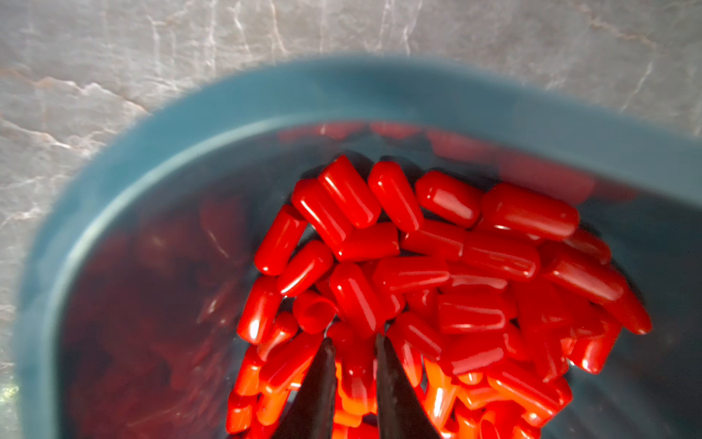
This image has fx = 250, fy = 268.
> Grasp planning: width of the sleeves?
about 1.2 cm
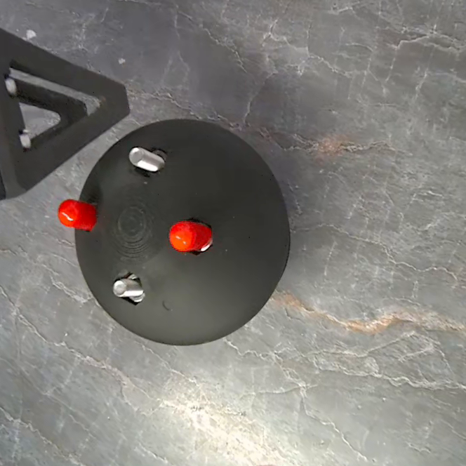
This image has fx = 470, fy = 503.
> Grasp planning: width of the black dome?
about 10.6 cm
